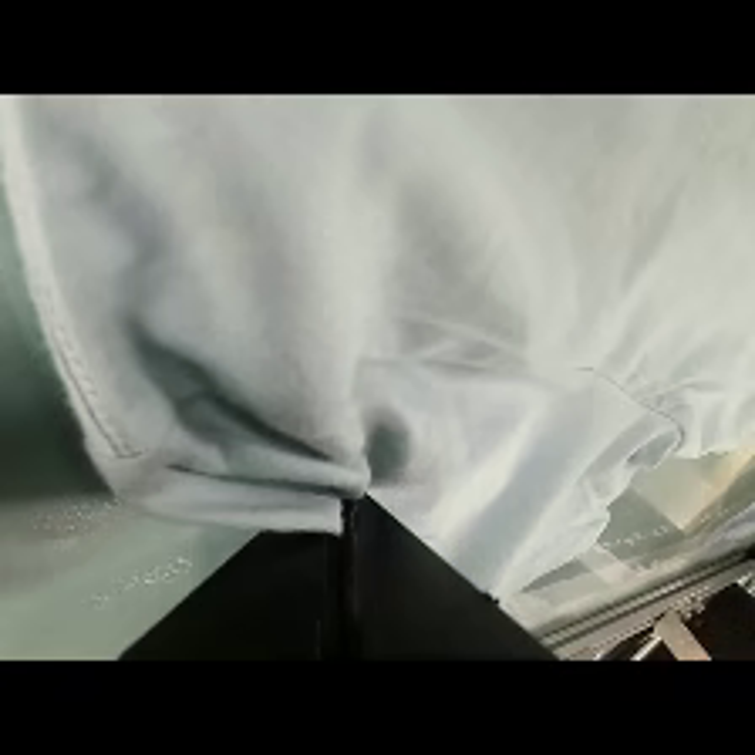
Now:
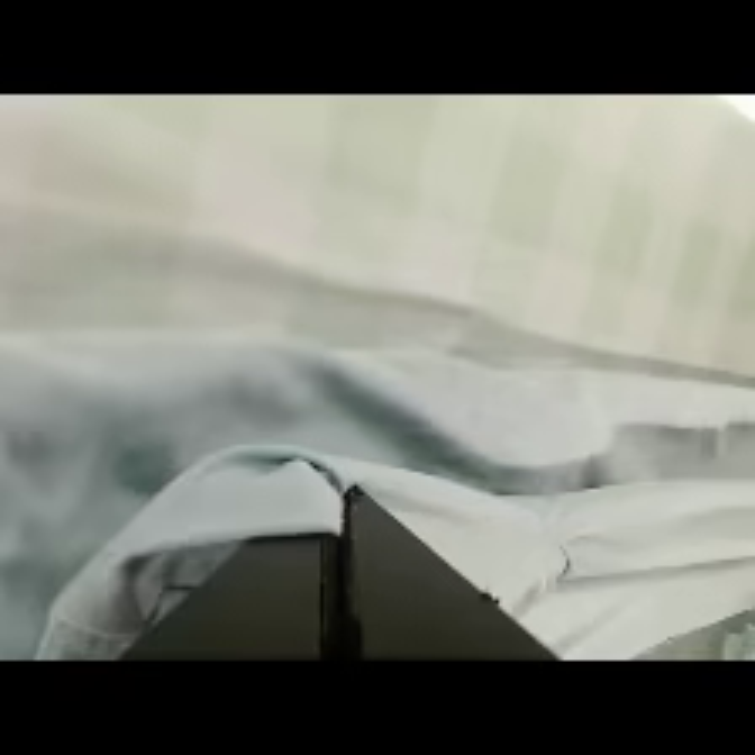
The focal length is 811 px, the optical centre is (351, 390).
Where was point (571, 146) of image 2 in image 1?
out of view
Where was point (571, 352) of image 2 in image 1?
out of view
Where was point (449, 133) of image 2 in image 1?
out of view
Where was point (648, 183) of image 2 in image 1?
out of view
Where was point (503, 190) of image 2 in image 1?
out of view
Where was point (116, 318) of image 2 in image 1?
out of view
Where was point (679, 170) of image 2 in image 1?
out of view
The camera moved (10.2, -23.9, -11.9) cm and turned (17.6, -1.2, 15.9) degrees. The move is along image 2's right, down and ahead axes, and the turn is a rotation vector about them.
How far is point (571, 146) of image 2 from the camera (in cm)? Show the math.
Same point in image 1: out of view, so can't triangulate
Estimated depth ≈ 29.5 cm
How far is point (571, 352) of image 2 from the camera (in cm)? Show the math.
Same point in image 1: out of view, so can't triangulate
Estimated depth ≈ 34.1 cm
